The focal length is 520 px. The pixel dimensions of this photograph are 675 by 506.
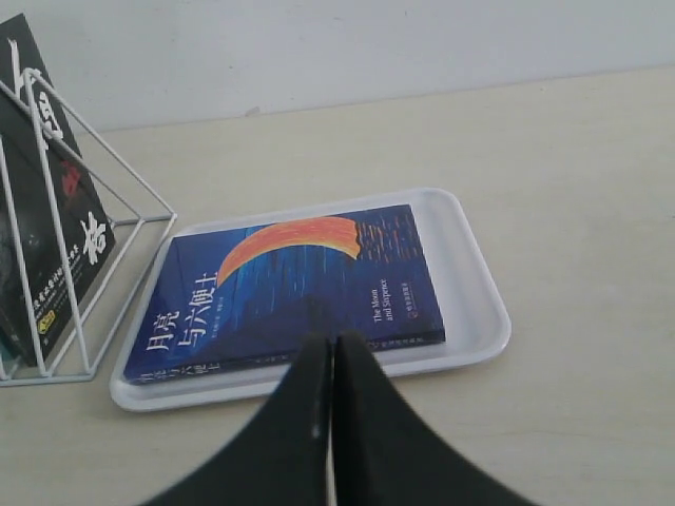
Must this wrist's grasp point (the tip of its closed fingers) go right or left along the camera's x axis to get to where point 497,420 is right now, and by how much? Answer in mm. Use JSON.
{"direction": "right", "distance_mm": 90}

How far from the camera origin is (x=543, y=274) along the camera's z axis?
0.37m

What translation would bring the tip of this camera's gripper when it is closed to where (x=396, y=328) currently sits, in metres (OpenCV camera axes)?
(0.040, 0.031, 0.216)

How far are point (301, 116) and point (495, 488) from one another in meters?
0.64

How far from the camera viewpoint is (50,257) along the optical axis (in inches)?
15.65

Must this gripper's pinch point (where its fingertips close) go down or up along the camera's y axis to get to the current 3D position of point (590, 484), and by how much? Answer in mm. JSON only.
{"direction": "down", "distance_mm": 91}

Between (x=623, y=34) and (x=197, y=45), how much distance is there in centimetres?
50.0

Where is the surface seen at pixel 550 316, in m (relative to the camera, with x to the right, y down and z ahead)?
(0.140, 0.056, 0.341)

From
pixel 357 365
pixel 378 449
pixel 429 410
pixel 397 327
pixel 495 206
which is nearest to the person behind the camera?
pixel 378 449

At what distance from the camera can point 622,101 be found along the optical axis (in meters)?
0.56

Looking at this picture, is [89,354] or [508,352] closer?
[508,352]

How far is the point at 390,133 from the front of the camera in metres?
0.59

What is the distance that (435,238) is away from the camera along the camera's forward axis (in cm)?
41.8

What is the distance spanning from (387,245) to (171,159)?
340 mm

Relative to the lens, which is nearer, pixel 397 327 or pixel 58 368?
pixel 397 327

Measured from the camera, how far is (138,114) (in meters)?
0.72

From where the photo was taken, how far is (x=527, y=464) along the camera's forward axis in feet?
0.88

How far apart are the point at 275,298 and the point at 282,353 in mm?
49

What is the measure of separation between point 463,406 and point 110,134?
0.62 meters

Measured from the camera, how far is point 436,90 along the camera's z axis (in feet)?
2.14

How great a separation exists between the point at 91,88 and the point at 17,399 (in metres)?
0.47

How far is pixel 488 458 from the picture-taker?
27.4 cm

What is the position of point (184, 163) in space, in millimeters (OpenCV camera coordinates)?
(-178, -80, 613)

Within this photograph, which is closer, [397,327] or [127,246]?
[397,327]

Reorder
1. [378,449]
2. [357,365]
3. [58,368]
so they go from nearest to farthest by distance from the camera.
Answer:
1. [378,449]
2. [357,365]
3. [58,368]

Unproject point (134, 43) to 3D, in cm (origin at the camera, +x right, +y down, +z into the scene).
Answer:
(-25.2, -23.5, 65.6)

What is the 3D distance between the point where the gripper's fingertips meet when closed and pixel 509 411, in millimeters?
210
